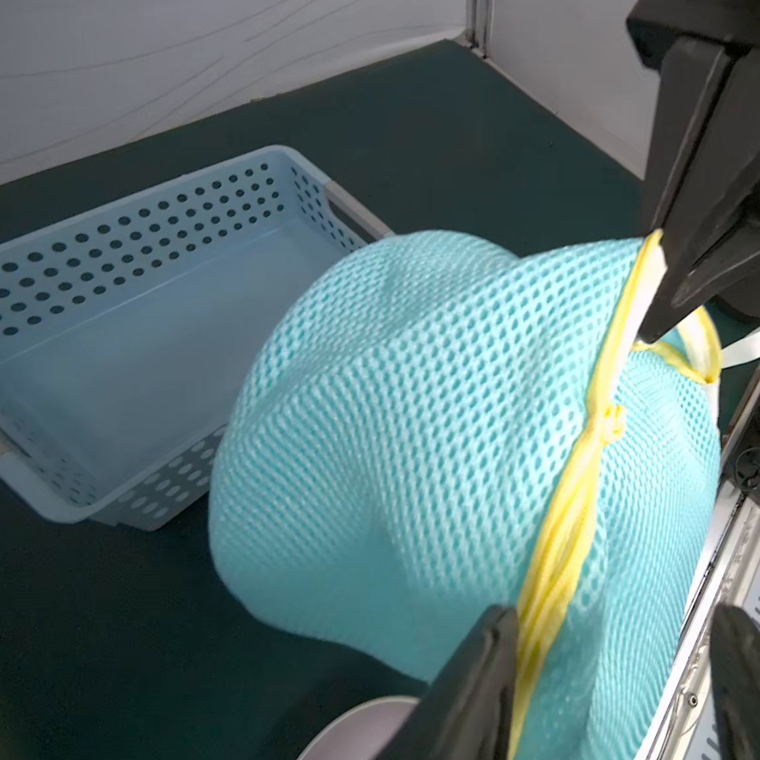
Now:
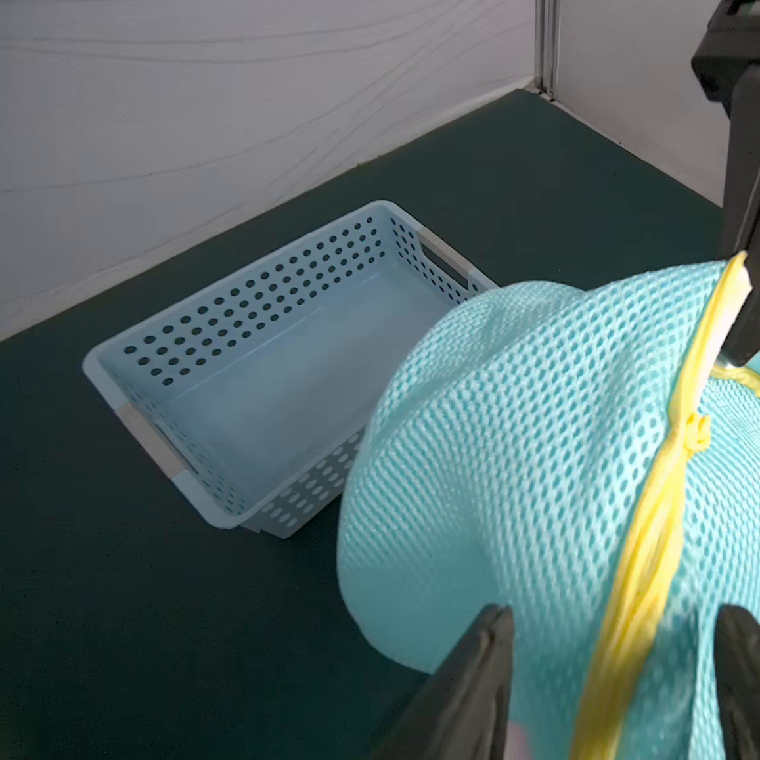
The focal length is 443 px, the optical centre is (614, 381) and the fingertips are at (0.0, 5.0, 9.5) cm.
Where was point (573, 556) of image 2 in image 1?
[490, 545]
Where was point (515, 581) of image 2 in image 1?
[426, 570]
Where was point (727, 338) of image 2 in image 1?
[643, 321]
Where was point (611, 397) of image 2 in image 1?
[528, 387]
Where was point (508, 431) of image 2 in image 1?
[414, 416]
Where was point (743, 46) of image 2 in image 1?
[676, 15]
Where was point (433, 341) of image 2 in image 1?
[318, 299]
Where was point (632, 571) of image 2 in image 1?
[548, 556]
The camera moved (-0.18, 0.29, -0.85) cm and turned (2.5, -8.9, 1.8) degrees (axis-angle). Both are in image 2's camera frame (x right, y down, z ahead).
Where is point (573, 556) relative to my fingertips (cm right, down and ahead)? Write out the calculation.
Match in image 1: (490, 545)
Lens distortion: small
Without the rotation = (490, 545) rotated by (-2.5, 8.9, -1.8) degrees = (566, 565)
Parallax in y = 565 - 556 = 9 px, too small to triangulate
Depth by eye ≈ 9.9 cm
Right of the camera ≈ -0.9 cm
Down from the camera ≈ 3.7 cm
From the fingertips = (right, down, depth) - fingertips = (-0.9, 3.7, 9.9) - (0.0, 5.0, 9.5) = (-0.9, -1.3, 0.4) cm
Would the fingertips close on that exact spot? maybe
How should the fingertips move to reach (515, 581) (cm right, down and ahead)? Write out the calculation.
Match in image 1: (426, 570)
Lens distortion: small
Without the rotation = (426, 570) rotated by (-2.5, 8.9, -1.8) degrees = (506, 588)
Parallax in x = 506 - 515 = -9 px, too small to triangulate
Depth by eye ≈ 10.3 cm
Right of the camera ≈ -2.3 cm
Down from the camera ≈ 4.4 cm
From the fingertips = (right, down, depth) - fingertips = (-2.3, 4.4, 10.3) - (0.0, 5.0, 9.5) = (-2.3, -0.6, 0.8) cm
Would the fingertips close on that exact spot? maybe
